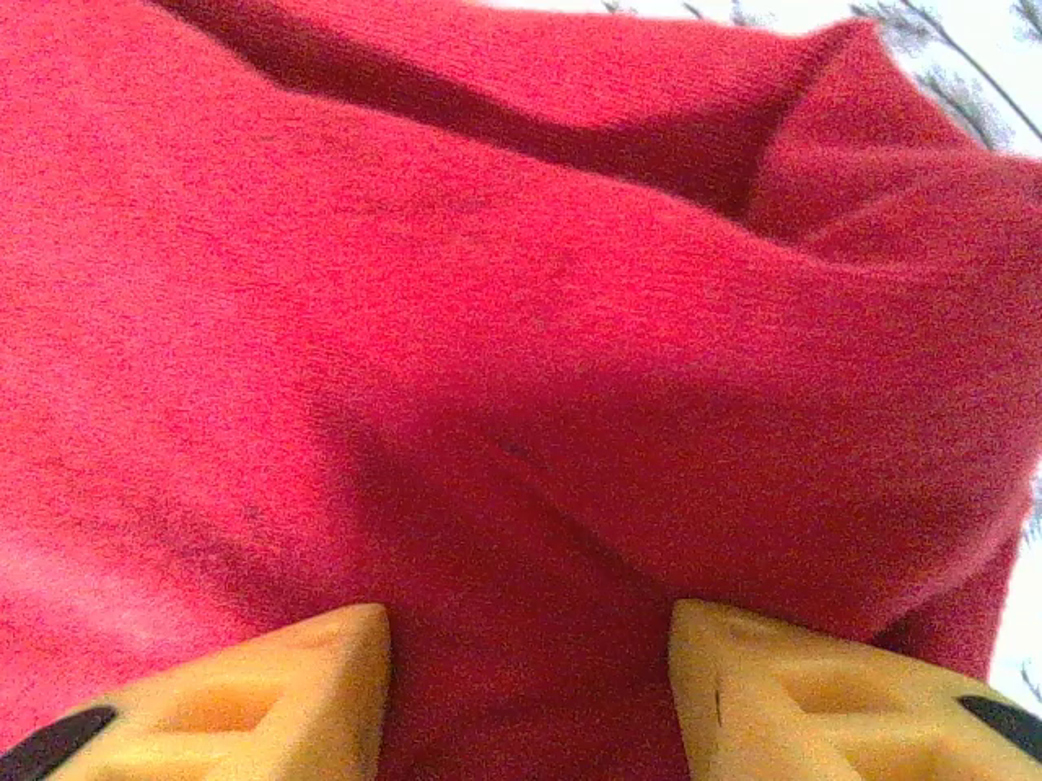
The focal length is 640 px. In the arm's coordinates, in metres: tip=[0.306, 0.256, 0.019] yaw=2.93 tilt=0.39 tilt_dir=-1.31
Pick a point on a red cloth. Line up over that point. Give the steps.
Red cloth: pixel (515, 329)
Going straight down, the gripper lands at: (533, 632)
Error right in the picture ≈ 0.000 m
Error up in the picture ≈ 0.044 m
Picture right, in the arm's axes = (cos(yaw), sin(yaw)) = (cos(2.93), sin(2.93)) = (-0.978, 0.210)
Picture up, in the arm's axes = (-sin(yaw), cos(yaw)) = (-0.210, -0.978)
Move = error right × picture right + error up × picture up = 0.000 × (-0.978, 0.210) + 0.044 × (-0.210, -0.978) = (-0.009, -0.043) m
Target = tip + move = (0.306, 0.256) + (-0.009, -0.043) = (0.297, 0.213) m
Length of the move = √((-0.009)² + (-0.043)²) = 0.044 m
Lined up before moving (within 0.02 m)? 0.044 ≥ 0.02, so no
